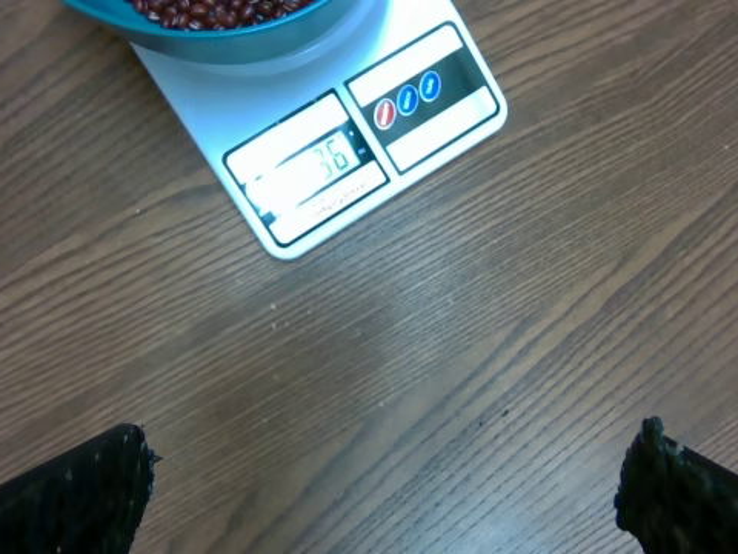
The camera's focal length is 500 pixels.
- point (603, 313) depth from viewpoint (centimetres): 28.6
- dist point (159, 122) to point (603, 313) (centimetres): 27.2
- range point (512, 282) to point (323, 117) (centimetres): 13.8
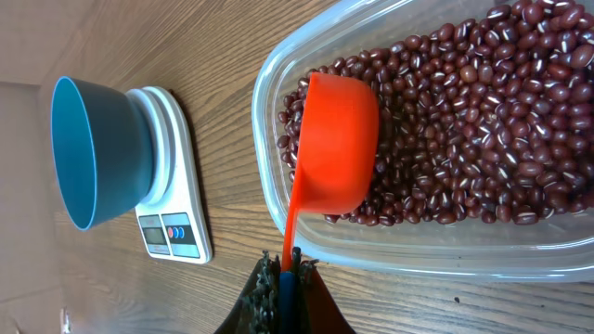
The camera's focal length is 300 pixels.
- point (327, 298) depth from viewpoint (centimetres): 6.8
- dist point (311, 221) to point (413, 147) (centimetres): 6.8
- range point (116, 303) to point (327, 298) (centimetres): 68.5
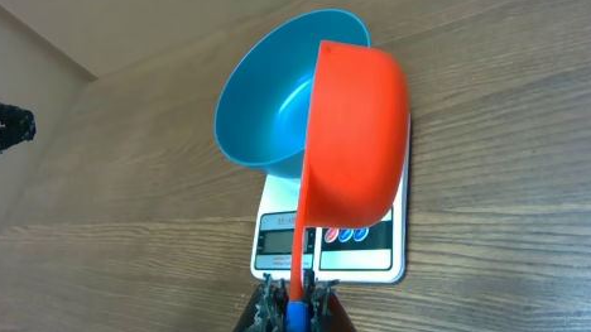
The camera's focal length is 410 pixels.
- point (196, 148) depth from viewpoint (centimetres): 58.5
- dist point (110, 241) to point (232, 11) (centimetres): 41.6
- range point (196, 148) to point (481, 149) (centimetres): 38.6
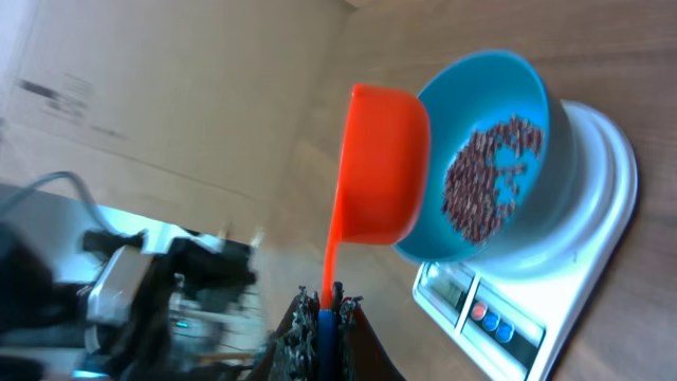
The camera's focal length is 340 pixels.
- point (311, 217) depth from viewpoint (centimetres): 74.4
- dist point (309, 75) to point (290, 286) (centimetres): 58.9
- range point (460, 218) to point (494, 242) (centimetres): 8.6
